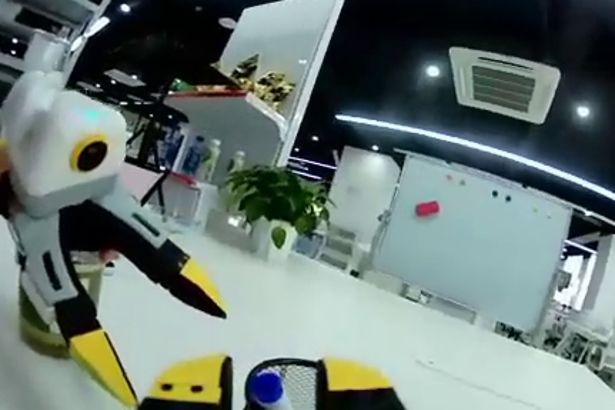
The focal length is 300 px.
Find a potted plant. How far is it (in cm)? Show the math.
Location: (283, 206)
Opposite edges: (248, 220), (319, 184)
Size in the image = sqrt((319 - 248)**2 + (220 - 184)**2) = 80 px
True size ~ 26.2 cm
Depth = focal length * true size / size in the image = 300 * 26.2 / 80 = 98.2 cm
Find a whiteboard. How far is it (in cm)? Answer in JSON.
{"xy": [485, 253], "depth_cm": 109.1}
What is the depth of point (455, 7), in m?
1.807
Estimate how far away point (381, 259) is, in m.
1.363
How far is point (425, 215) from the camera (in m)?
1.271
